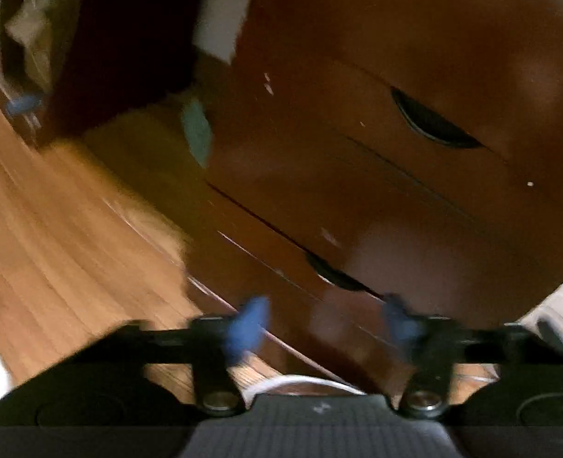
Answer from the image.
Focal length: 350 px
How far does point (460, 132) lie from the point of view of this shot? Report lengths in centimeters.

Somewhere near 23.1 cm.

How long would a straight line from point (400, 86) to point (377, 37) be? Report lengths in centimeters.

Close to 4.2 cm.

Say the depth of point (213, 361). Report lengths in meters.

0.079 m from the camera.

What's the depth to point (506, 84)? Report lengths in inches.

I'd estimate 7.5 in.

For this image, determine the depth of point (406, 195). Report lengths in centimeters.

Its depth is about 28.0 cm.

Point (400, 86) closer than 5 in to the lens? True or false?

false

